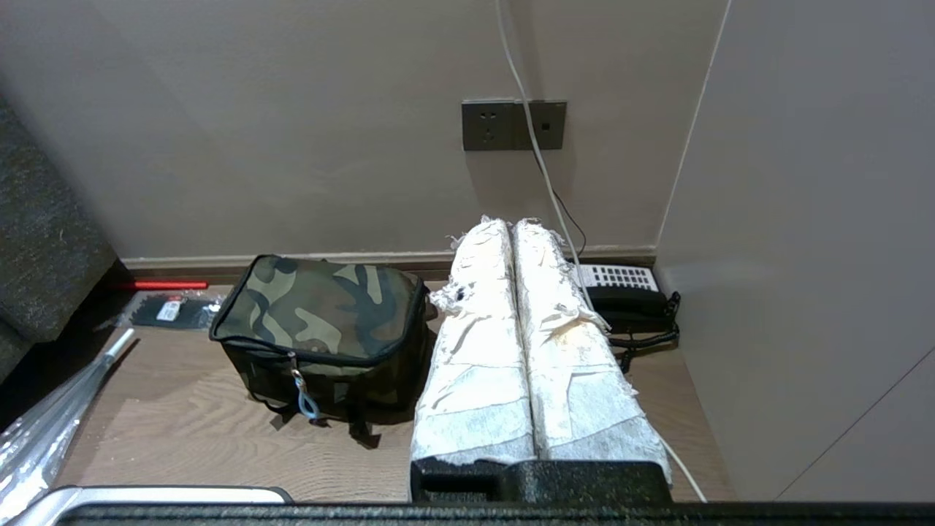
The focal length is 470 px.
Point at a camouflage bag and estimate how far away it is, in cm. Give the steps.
Position in the image: (321, 321)
Edge pixels: (298, 409), (345, 264)
Size in pixels = sqrt((345 - 298)^2 + (409 - 264)^2) = 152 px
Real size ≈ 25.6 cm
Depth = focal length * real size / size in pixels = 470 * 25.6 / 152 = 79.2 cm
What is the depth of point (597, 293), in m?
0.914
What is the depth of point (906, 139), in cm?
40.6
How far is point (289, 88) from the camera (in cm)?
76.6
